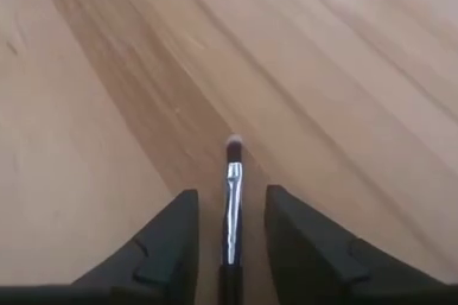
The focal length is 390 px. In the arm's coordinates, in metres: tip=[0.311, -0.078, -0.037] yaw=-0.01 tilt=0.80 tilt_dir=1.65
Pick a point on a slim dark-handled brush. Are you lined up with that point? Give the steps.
Slim dark-handled brush: pixel (233, 182)
Spot straight below the gripper: (235, 207)
Offset right in the picture ≈ -0.001 m
Offset up in the picture ≈ -0.001 m
Picture right, in the arm's axes = (cos(yaw), sin(yaw)) = (cos(-0.01), sin(-0.01)) = (1.000, -0.010)
Picture up, in the arm's axes = (-sin(yaw), cos(yaw)) = (0.010, 1.000)
Move = offset right × picture right + offset up × picture up = -0.001 × (1.000, -0.010) + (-0.001) × (0.010, 1.000) = (-0.001, -0.001) m
Goal = tip + move = (0.311, -0.078) + (-0.001, -0.001) = (0.310, -0.079) m
Length of the move = √((-0.001)² + (-0.001)²) = 0.001 m
Lined up (within 0.02 m)? 0.001 < 0.02, so yes
